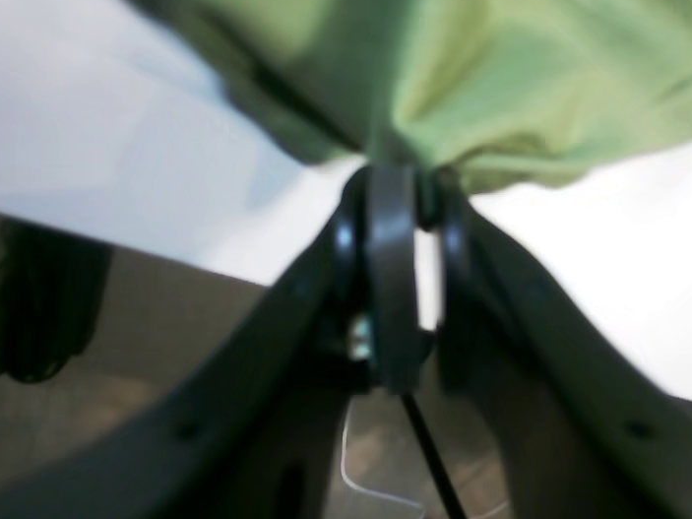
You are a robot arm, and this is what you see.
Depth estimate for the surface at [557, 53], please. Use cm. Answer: 14 centimeters.
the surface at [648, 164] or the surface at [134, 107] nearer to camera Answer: The surface at [134, 107].
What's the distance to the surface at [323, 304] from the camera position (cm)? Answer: 8 centimeters.
